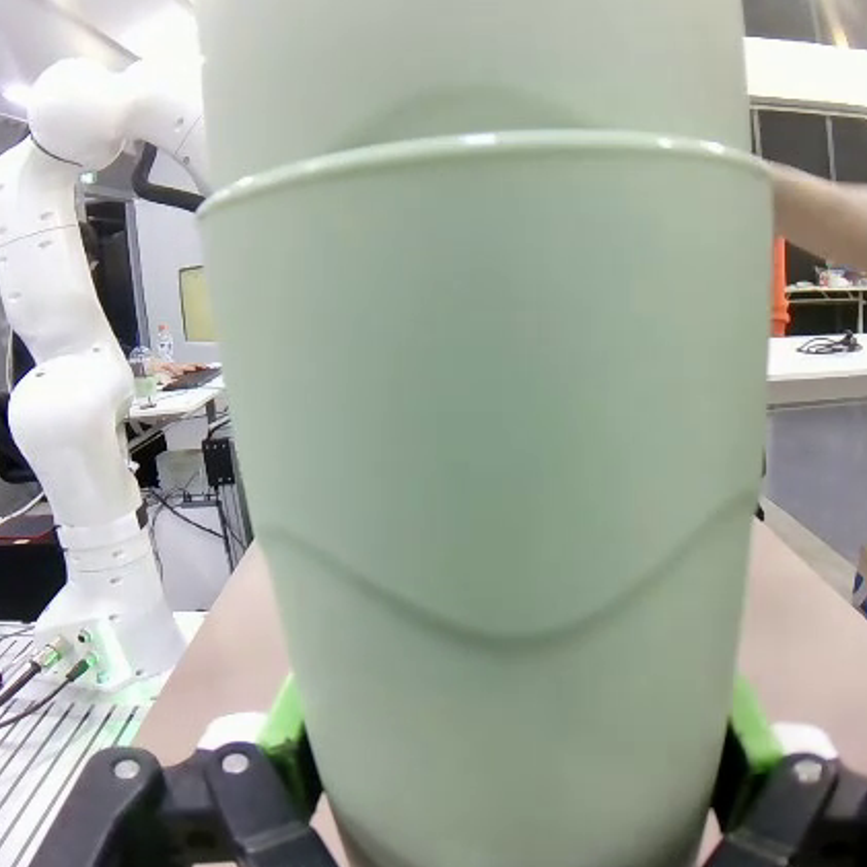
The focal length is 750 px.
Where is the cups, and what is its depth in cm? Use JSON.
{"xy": [491, 435], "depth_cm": 6.9}
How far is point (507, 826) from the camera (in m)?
0.084
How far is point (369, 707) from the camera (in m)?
0.085
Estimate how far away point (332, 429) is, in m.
0.074
